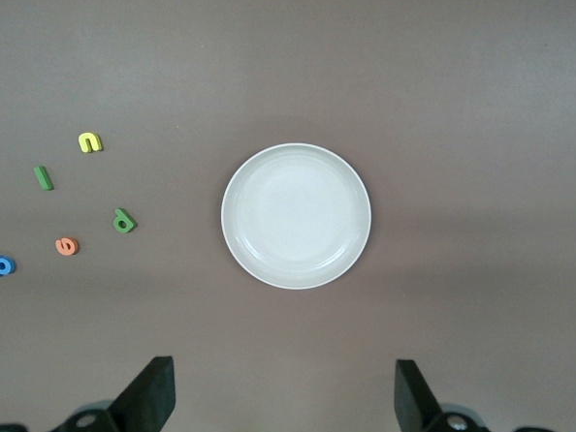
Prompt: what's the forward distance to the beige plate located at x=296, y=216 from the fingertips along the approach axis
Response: Still 360 millimeters.

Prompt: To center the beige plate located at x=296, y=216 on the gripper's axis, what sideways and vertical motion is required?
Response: Move 8 millimeters left and 38 millimeters up.

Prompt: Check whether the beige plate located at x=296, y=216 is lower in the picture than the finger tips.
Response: No.

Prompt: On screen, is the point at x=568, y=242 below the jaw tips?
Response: No.

